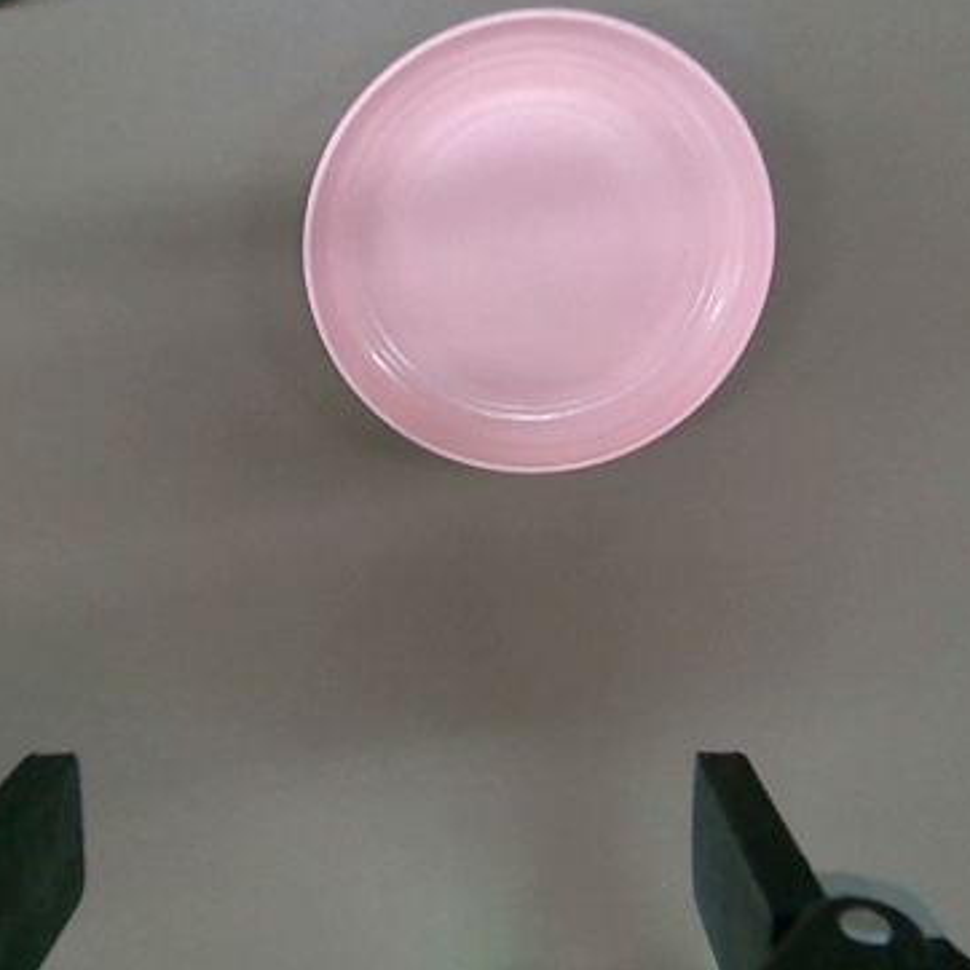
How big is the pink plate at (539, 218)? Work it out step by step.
Physical size ≈ 19.6 cm
Edge pixels: (306, 241), (773, 241)
Apparent size = 773 - 306 = 467 px
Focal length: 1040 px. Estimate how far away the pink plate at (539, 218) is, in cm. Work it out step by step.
Distance = focal length · physical size / apparent size = 1040 · 19.6 / 467 = 43.6 cm
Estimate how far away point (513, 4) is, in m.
0.421
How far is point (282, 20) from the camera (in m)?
0.419
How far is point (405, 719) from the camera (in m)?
0.540
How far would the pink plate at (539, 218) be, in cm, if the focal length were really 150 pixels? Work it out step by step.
Distance = focal length · physical size / apparent size = 150 · 19.6 / 467 = 6.3 cm
